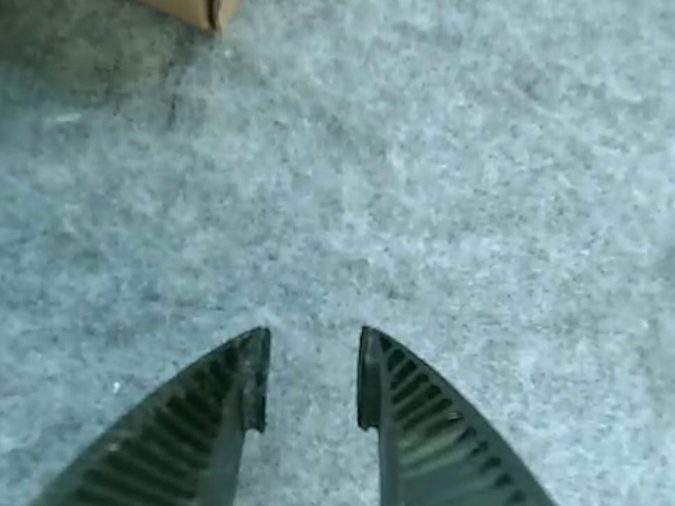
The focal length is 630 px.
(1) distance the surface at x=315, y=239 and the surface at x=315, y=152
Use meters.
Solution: 0.019 m.
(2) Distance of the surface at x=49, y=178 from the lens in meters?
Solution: 0.128 m.
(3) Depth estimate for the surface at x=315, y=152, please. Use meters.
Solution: 0.138 m.
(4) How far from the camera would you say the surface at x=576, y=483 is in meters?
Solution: 0.142 m.
